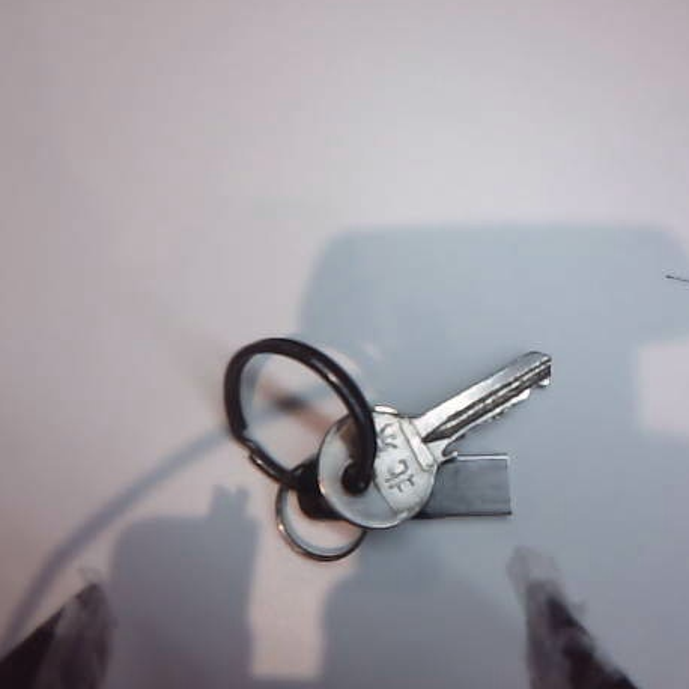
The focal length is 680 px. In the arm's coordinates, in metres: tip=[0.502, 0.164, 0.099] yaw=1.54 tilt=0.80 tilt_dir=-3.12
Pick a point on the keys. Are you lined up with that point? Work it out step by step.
Keys: pixel (381, 452)
Where the gripper would land, going straight down: (354, 560)
Error right in the image ~ 0.006 m
Error up in the image ~ 0.022 m
Image right, in the arm's axes = (cos(yaw), sin(yaw)) = (cos(1.54), sin(1.54)) = (0.031, 1.000)
Image up, in the arm's axes = (-sin(yaw), cos(yaw)) = (-1.000, 0.031)
Move = error right * image right + error up * image up = 0.006 * (0.031, 1.000) + 0.022 * (-1.000, 0.031) = (-0.022, 0.007) m
Target = tip + move = (0.502, 0.164) + (-0.022, 0.007) = (0.480, 0.171) m
Distance to move = sqrt((-0.022)**2 + 0.007**2) = 0.023 m
Lined up (within 0.02 m)? 0.023 >= 0.02, so no
